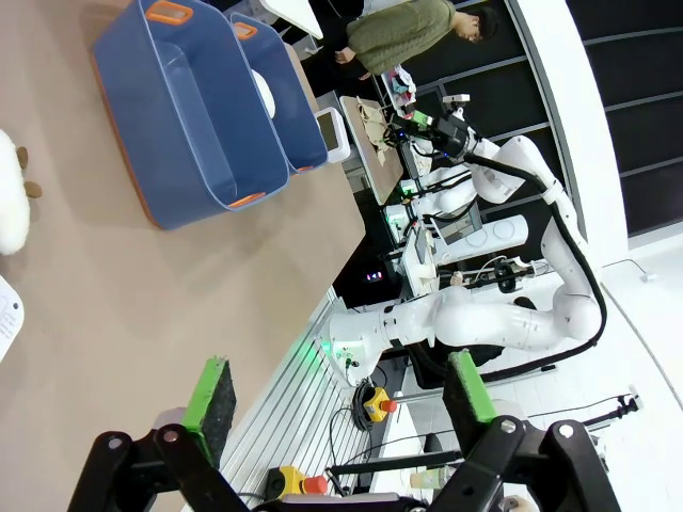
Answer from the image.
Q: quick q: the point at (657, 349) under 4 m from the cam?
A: Yes
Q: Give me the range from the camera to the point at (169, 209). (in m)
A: 0.37 m
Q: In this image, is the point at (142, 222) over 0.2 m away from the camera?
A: Yes
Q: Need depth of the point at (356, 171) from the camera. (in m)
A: 2.05 m
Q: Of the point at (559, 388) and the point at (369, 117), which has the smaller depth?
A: The point at (369, 117)
